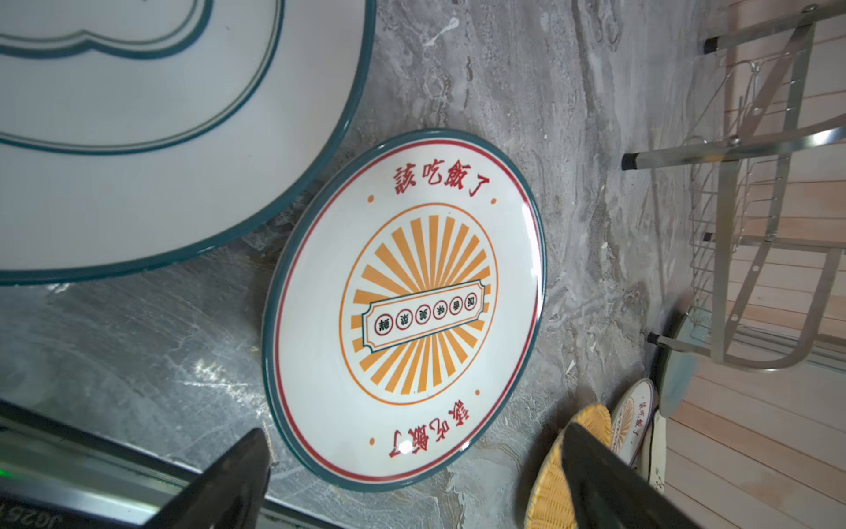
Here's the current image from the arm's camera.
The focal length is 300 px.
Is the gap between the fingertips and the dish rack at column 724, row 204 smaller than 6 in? Nope.
